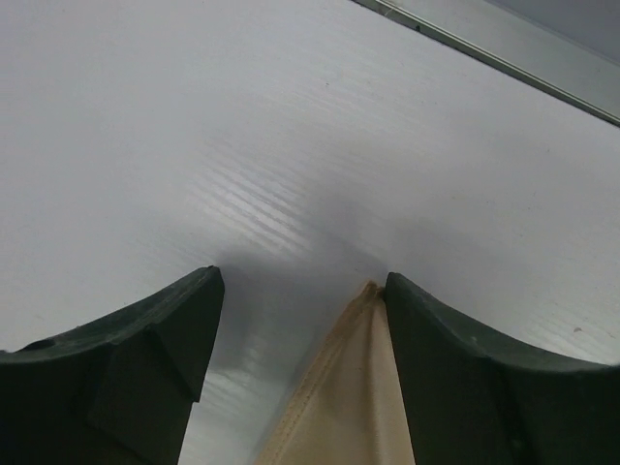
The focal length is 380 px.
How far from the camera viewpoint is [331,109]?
0.492 feet

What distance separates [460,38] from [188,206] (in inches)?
5.04

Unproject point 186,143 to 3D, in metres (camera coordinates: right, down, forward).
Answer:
(-0.052, -0.037, 0.153)

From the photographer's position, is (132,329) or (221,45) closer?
(132,329)

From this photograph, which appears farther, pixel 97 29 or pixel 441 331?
pixel 97 29

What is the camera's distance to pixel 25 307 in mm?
159

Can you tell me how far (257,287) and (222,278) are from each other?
1.4cm

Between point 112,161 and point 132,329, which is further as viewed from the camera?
point 112,161

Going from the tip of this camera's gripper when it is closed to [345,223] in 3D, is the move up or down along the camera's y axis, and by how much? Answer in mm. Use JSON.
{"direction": "up", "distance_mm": 21}

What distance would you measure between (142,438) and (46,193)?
12.0 cm

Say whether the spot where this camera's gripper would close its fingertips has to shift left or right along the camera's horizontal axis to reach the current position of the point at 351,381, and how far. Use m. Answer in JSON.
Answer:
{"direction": "right", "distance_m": 0.019}

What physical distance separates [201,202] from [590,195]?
15.4 cm

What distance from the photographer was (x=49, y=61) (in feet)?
0.509

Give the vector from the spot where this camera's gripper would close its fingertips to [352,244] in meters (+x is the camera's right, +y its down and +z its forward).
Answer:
(0.020, -0.013, 0.002)

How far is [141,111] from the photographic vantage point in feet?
0.504

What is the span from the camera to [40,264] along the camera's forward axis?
6.21 inches

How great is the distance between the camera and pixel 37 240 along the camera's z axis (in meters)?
0.157

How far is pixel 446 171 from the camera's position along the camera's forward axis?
0.487 ft

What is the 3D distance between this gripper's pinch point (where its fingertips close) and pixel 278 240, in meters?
0.018

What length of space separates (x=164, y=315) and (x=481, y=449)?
3.00 inches

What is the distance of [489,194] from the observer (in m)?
0.148

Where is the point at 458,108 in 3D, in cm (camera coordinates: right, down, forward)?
(5.7, -5.0, 14.8)

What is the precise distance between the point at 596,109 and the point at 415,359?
0.125 meters

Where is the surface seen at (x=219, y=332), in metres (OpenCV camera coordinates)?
(-0.039, 0.039, 0.155)

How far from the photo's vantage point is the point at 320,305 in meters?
0.152
